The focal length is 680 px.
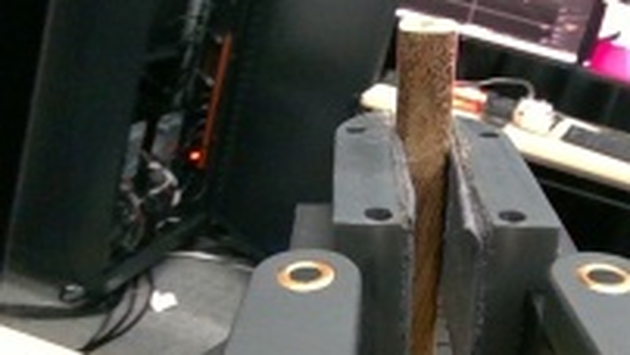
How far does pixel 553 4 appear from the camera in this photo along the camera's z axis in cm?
168.5

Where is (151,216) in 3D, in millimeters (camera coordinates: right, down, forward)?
(-454, 107, 1941)

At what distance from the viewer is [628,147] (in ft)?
5.004

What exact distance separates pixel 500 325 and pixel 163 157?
1.998 meters

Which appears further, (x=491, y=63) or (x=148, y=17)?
(x=491, y=63)

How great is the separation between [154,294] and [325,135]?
0.646 meters

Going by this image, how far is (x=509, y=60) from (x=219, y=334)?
3.605 feet

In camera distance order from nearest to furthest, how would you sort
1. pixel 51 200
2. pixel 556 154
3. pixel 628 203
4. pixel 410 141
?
pixel 410 141
pixel 556 154
pixel 51 200
pixel 628 203

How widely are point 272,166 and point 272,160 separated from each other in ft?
0.059

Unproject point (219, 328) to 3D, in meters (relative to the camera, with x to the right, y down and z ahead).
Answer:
(-0.246, 0.397, 1.827)

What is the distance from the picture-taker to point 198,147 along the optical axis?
7.066 ft

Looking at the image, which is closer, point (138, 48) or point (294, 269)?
point (294, 269)

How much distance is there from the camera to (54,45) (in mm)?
1552

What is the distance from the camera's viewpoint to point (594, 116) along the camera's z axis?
1.907 meters

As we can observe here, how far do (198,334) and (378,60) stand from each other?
2.740ft

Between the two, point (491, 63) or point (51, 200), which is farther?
point (491, 63)

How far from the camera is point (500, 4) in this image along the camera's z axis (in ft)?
5.635

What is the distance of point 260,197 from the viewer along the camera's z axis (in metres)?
2.042

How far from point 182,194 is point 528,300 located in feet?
6.754

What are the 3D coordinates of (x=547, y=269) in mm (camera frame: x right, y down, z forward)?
(27, 11, 77)

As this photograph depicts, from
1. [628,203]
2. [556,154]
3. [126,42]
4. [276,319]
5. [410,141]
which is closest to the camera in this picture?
[276,319]

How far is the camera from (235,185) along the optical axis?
2158 millimetres

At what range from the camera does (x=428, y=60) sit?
0.092m
